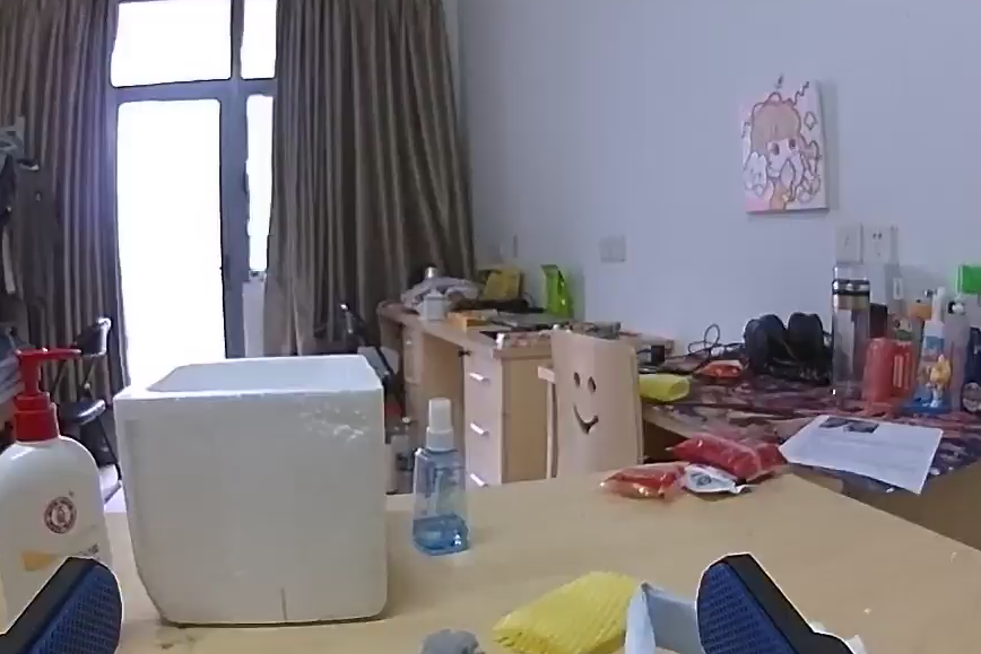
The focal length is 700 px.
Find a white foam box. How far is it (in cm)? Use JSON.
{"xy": [259, 489], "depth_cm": 42.1}
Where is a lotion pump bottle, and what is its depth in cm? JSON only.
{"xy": [48, 498], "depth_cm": 35.3}
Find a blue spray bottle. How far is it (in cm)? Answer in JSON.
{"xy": [440, 498], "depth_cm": 55.6}
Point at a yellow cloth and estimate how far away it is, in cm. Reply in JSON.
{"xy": [567, 617], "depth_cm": 40.3}
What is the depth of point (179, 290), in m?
3.754
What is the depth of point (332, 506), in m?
0.429
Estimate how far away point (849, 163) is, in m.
1.212
